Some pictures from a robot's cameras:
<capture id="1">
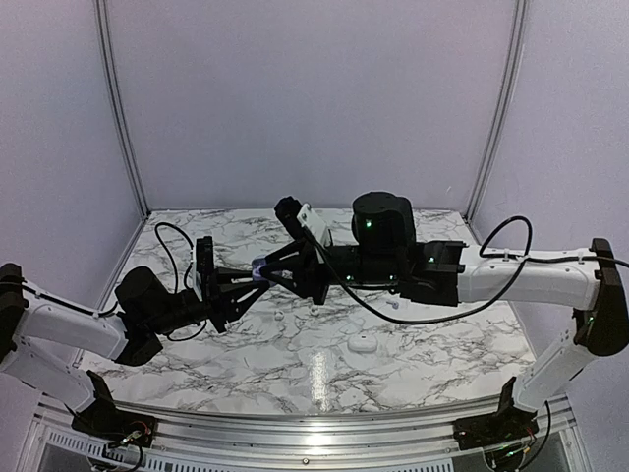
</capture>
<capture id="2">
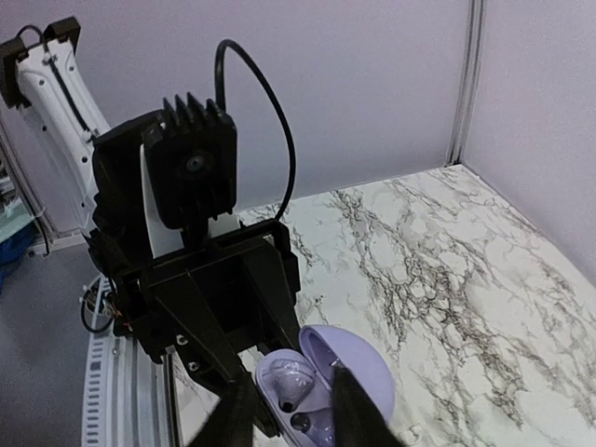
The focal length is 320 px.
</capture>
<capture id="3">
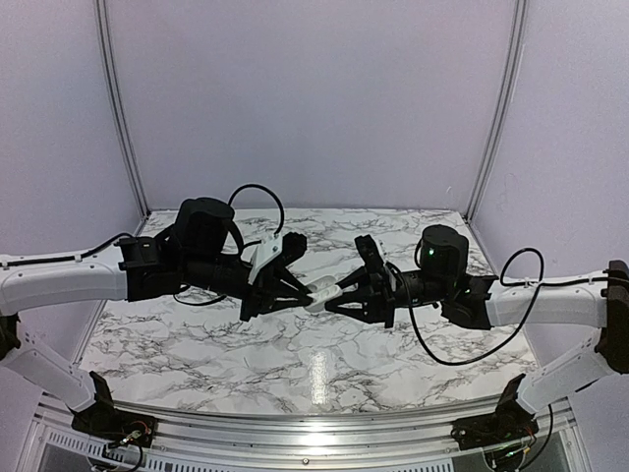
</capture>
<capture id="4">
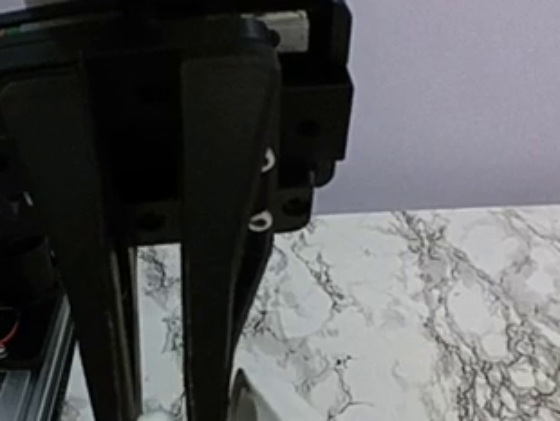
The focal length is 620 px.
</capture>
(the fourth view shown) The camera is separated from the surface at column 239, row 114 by 119mm.
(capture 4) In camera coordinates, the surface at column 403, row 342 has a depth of 509mm.
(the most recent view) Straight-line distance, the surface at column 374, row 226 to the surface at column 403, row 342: 200mm.
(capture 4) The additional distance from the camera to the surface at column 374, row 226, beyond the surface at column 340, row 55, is 536mm.
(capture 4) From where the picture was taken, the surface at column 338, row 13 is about 142mm away.
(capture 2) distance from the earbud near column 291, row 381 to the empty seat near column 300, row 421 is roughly 15mm
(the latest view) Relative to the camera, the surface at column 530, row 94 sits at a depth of 751mm.
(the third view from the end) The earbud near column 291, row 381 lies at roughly 98mm from the camera.
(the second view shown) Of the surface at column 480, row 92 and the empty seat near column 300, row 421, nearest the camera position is the empty seat near column 300, row 421.
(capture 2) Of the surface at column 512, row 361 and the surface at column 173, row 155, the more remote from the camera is the surface at column 512, row 361.
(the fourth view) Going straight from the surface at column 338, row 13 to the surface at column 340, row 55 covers 12mm.
